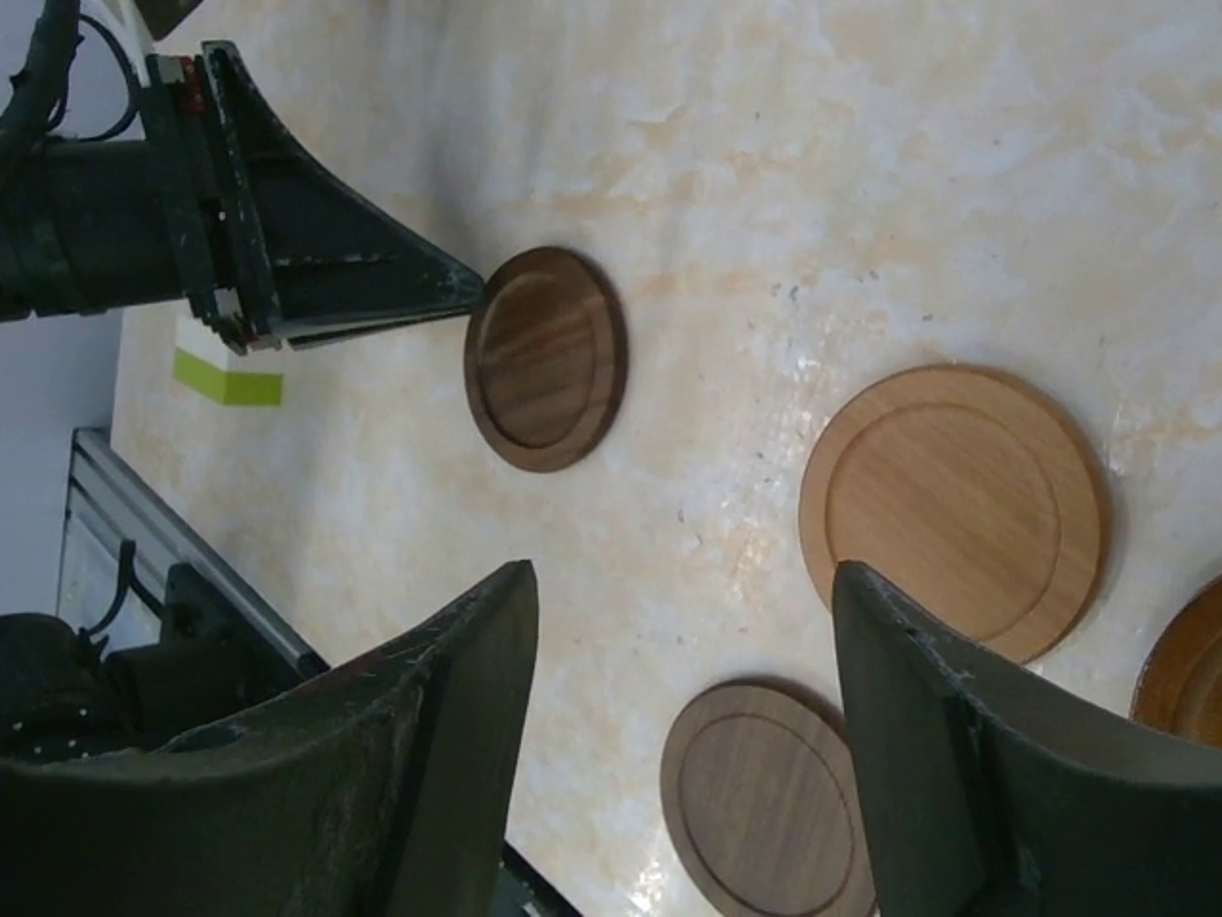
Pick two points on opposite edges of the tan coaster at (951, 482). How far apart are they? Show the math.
Actual size ≈ 8.7 cm
Opposite edges: (812, 456), (1104, 546)
Size in the image = √((1104 - 812)² + (546 - 456)²) = 306 px
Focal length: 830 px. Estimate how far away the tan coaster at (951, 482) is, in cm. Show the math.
Distance = focal length × actual size / size in the image = 830 × 8.7 / 306 = 23.6 cm
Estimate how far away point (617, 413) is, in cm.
31.6
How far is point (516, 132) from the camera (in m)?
0.342
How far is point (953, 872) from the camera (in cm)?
8.2
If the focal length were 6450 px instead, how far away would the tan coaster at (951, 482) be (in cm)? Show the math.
Distance = focal length × actual size / size in the image = 6450 × 8.7 / 306 = 183.4 cm
